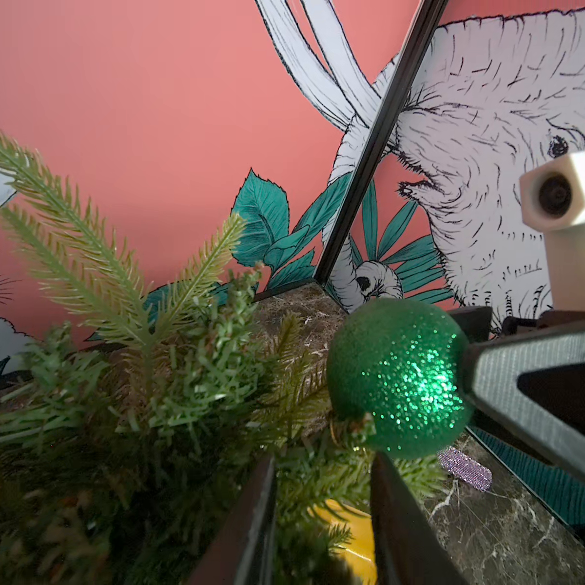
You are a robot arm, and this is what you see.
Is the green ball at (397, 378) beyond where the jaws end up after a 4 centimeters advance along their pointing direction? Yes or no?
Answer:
no
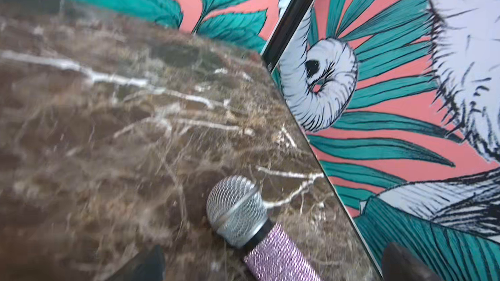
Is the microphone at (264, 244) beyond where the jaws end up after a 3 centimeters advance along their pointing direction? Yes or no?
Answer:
yes
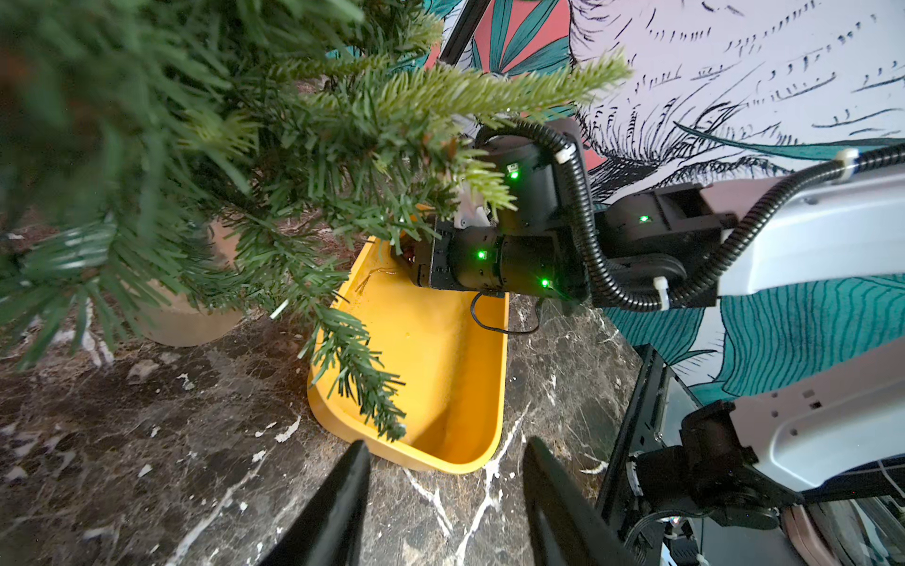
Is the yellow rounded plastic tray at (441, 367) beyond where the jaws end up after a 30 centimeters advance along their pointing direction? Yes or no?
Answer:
no
